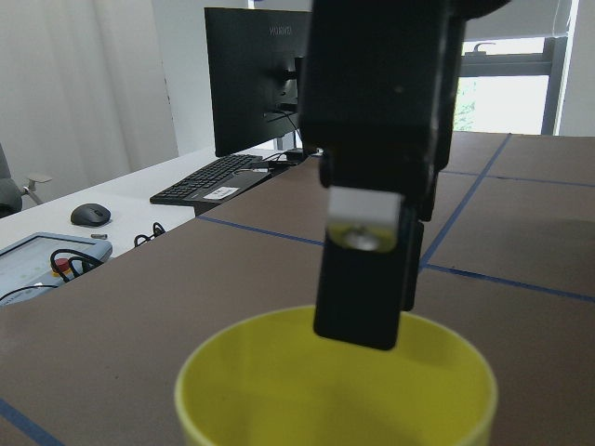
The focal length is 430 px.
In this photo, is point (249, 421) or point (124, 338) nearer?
point (249, 421)

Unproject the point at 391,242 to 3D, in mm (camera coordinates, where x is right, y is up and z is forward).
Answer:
(21, -4, 96)

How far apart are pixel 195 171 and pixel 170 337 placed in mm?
968

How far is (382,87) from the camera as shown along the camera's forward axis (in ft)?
0.285

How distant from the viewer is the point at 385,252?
3.90 inches

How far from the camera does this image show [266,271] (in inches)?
22.18

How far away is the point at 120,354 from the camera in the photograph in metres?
0.434

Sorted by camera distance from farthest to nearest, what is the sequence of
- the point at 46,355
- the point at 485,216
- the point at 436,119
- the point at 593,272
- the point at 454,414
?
1. the point at 485,216
2. the point at 593,272
3. the point at 46,355
4. the point at 454,414
5. the point at 436,119

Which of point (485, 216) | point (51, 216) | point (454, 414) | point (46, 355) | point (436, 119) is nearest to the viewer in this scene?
point (436, 119)

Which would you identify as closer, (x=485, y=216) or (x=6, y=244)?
(x=485, y=216)

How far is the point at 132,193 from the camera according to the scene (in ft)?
3.976

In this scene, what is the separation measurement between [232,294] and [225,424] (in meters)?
0.394

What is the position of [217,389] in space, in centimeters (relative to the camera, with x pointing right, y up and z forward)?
(-2.5, -5.0, 13.2)

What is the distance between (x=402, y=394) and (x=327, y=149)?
90 mm

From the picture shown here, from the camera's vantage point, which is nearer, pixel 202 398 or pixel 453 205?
pixel 202 398

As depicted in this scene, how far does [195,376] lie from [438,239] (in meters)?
0.544

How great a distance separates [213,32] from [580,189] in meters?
0.751

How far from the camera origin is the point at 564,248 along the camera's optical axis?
1.863 feet

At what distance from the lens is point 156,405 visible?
0.368 m

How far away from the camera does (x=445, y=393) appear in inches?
5.08

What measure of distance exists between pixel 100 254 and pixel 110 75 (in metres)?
1.819

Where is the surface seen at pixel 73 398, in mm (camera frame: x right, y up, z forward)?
(-199, -155, 383)

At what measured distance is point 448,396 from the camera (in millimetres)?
128
